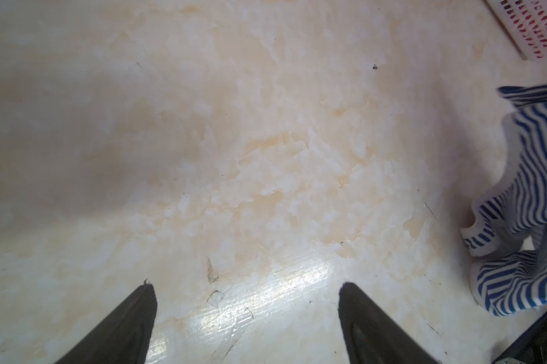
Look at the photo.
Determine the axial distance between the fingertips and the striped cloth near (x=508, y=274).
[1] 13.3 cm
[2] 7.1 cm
[1]
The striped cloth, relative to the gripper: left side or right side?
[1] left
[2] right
[2]
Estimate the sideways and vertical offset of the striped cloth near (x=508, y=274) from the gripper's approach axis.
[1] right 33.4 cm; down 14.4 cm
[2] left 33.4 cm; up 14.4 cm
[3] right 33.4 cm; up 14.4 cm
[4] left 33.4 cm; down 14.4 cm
[1]
